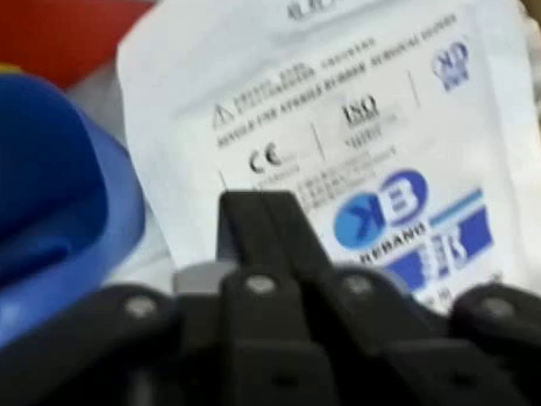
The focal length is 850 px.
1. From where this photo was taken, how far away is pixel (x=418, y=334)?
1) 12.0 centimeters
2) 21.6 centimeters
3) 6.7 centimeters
1
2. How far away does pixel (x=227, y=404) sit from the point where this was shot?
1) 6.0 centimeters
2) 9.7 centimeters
2
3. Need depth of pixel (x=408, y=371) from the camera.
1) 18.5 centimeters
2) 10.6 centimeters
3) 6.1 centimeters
2
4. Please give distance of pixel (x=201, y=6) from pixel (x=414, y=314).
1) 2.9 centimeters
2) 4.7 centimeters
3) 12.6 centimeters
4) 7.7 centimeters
3
